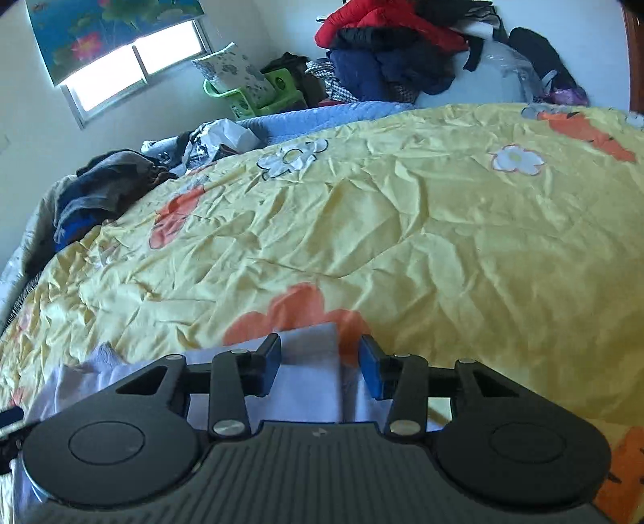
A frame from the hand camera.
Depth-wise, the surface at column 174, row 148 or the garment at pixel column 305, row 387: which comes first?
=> garment at pixel column 305, row 387
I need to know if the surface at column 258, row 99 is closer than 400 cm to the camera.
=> Yes
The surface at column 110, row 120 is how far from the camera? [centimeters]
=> 143.8
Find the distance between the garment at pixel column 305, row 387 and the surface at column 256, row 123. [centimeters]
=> 63.9
